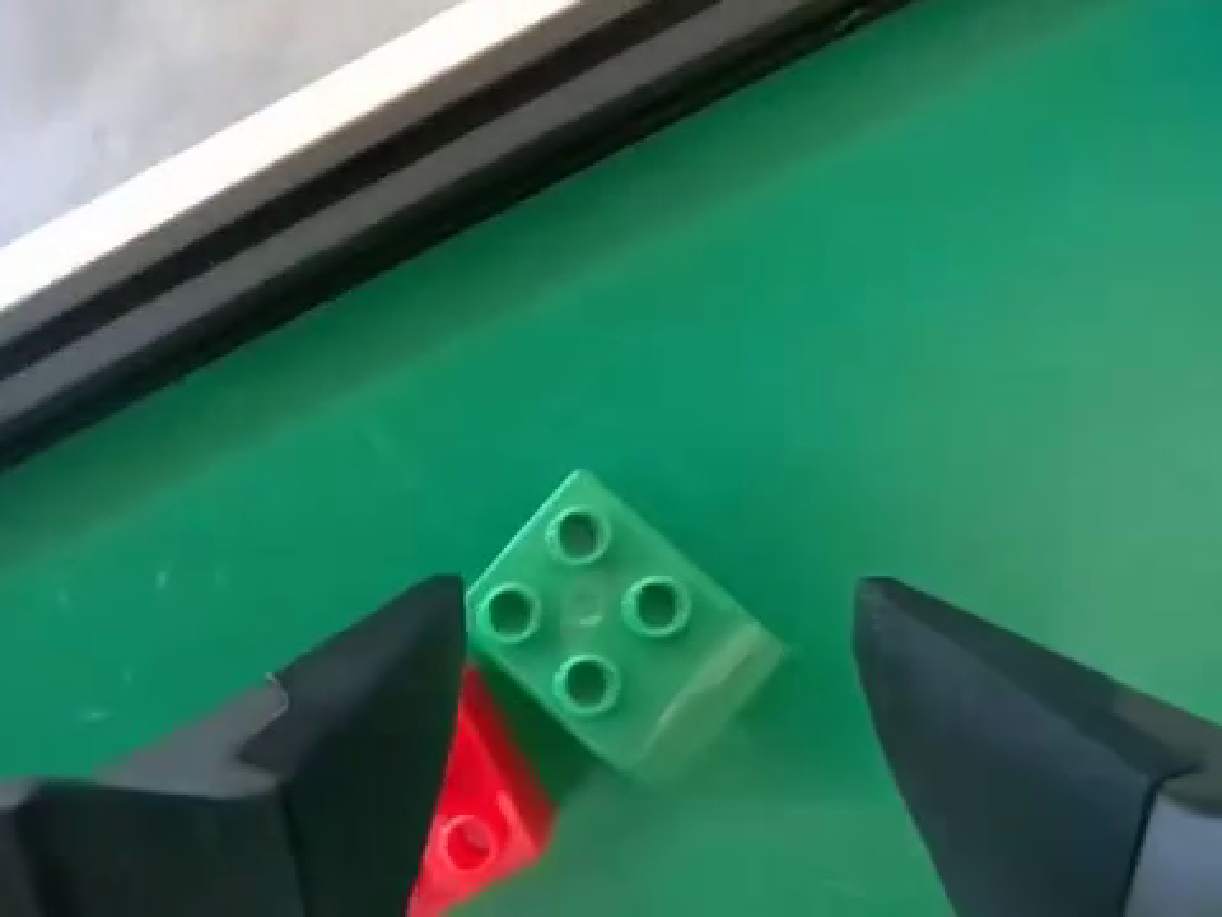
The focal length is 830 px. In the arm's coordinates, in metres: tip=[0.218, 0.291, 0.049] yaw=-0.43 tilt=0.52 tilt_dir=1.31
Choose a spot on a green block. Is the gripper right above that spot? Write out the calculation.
Green block: at (594, 620)
Spot straight below the gripper: (665, 610)
Gap right in the image ≈ -0.010 m
Gap up in the image ≈ -0.001 m
Image right, in the arm's axes = (cos(yaw), sin(yaw)) = (cos(-0.43), sin(-0.43)) = (0.909, -0.417)
Image up, in the arm's axes = (-sin(yaw), cos(yaw)) = (0.417, 0.909)
Move = gap right × image right + gap up × image up = -0.010 × (0.909, -0.417) + (-0.001) × (0.417, 0.909) = (-0.010, 0.003) m
Goal = tip + move = (0.218, 0.291) + (-0.010, 0.003) = (0.208, 0.294) m
Distance to move = √((-0.010)² + 0.003²) = 0.010 m
Lined up (within 0.02 m)? 0.010 < 0.02, so yes
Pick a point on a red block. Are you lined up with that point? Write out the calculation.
Red block: at (474, 813)
Spot straight below the gripper: (665, 610)
Gap right in the image ≈ -0.029 m
Gap up in the image ≈ -0.032 m
Image right, in the arm's axes = (cos(yaw), sin(yaw)) = (cos(-0.43), sin(-0.43)) = (0.909, -0.417)
Image up, in the arm's axes = (-sin(yaw), cos(yaw)) = (0.417, 0.909)
Move = gap right × image right + gap up × image up = -0.029 × (0.909, -0.417) + (-0.032) × (0.417, 0.909) = (-0.040, -0.017) m
Goal = tip + move = (0.218, 0.291) + (-0.040, -0.017) = (0.178, 0.274) m
Distance to move = √((-0.040)² + (-0.017)²) = 0.043 m
Lined up (within 0.02 m)? 0.043 ≥ 0.02, so no
